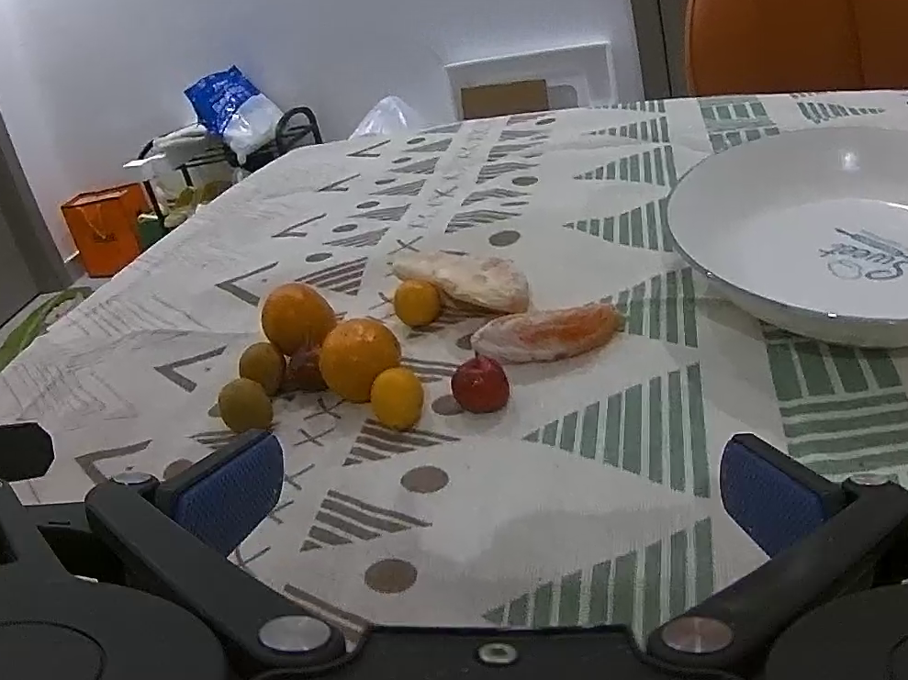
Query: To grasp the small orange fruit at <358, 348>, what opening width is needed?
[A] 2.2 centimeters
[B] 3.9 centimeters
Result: [B]
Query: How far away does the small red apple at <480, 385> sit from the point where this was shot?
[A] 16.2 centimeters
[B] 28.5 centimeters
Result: [B]
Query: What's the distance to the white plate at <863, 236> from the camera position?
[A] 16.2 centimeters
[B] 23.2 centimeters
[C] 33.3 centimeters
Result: [C]
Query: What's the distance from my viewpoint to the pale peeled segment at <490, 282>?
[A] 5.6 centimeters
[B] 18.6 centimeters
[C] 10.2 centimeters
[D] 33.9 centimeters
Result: [D]
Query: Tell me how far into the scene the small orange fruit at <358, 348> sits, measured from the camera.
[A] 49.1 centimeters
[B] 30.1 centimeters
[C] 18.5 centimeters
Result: [B]
